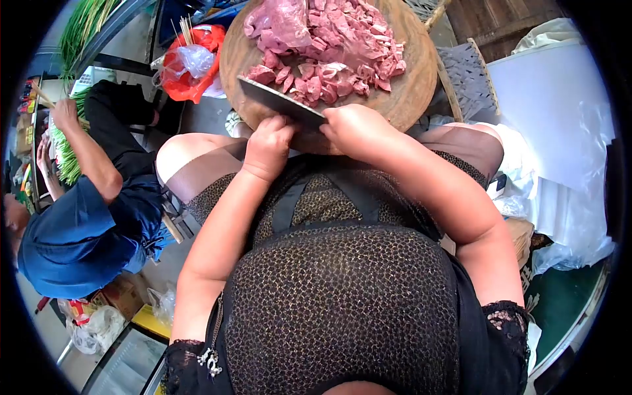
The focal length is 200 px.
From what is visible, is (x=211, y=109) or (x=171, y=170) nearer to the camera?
(x=171, y=170)

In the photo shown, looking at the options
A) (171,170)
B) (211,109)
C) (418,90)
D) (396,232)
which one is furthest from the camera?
(211,109)

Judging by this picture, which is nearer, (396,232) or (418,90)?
(396,232)

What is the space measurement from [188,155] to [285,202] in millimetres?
196

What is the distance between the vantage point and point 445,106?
0.640 m

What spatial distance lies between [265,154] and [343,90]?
186 millimetres

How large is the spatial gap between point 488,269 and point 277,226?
0.291 metres

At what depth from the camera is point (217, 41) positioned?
42.2cm

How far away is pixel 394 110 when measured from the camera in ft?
1.171

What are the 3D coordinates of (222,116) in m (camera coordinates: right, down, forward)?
(-0.375, -0.307, 0.736)

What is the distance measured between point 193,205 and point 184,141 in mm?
124

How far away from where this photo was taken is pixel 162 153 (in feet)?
1.001

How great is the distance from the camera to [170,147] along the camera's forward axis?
0.308 metres

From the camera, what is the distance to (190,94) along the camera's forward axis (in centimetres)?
46.8

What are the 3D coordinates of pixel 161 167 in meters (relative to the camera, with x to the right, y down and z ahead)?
(-0.289, -0.045, 0.306)

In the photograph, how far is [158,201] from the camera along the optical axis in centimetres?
49.3

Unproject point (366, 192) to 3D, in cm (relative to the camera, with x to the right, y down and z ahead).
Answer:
(8.5, 0.2, 31.2)

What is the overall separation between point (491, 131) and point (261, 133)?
18.60 inches

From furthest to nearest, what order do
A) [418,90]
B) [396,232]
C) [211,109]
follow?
[211,109] → [418,90] → [396,232]

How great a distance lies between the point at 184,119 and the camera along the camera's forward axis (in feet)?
2.364

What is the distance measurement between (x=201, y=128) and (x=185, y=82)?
0.740 ft

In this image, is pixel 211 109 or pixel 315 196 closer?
pixel 315 196

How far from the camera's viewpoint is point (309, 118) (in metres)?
0.363
